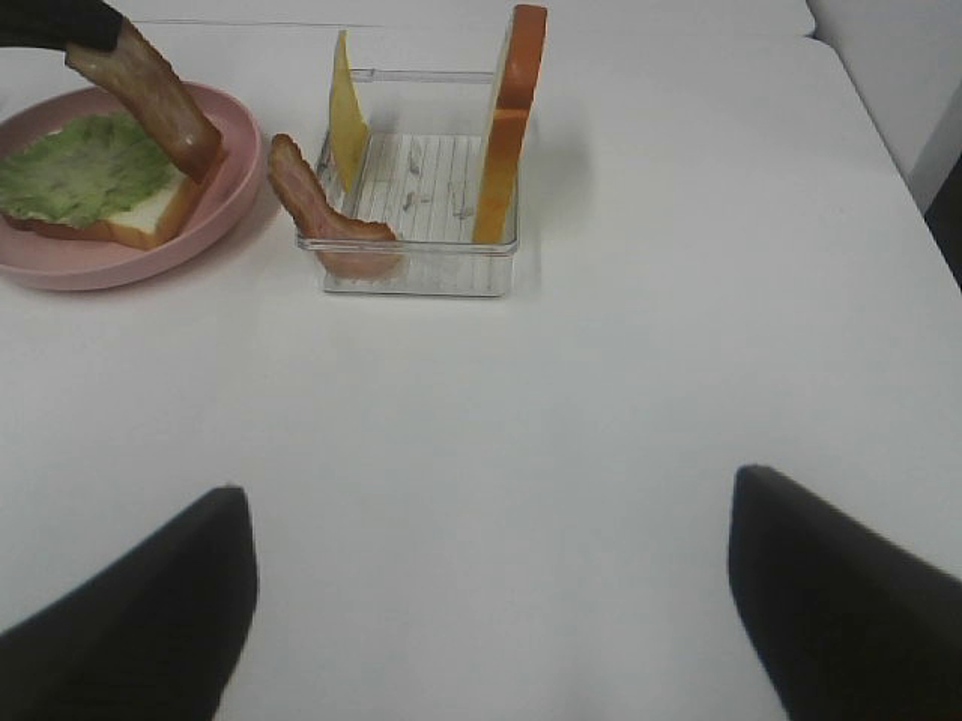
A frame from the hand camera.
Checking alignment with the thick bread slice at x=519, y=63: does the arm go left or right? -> From the hand's current position, the thick bread slice at x=519, y=63 is to the right.
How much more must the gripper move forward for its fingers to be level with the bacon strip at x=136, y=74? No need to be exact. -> Looking down the gripper's axis, the fingertips are behind the bacon strip at x=136, y=74 by 37 centimetres.
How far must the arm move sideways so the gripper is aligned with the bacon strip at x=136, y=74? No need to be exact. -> The off-center distance of the bacon strip at x=136, y=74 from the gripper centerline is 19 centimetres to the left.
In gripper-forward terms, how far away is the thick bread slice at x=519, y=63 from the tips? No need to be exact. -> Along where the gripper points, the separation between its tips and the thick bread slice at x=519, y=63 is 35 centimetres.
